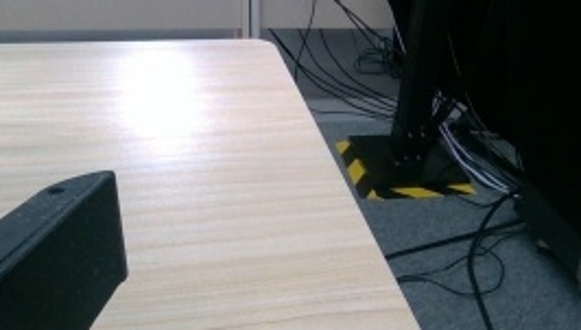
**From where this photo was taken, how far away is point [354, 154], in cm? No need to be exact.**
136 cm

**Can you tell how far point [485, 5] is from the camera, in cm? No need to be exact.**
106 cm

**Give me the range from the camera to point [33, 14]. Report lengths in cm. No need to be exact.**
142 cm

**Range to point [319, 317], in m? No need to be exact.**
0.17 m

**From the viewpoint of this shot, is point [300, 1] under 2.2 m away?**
yes

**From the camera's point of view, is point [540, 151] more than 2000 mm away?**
no

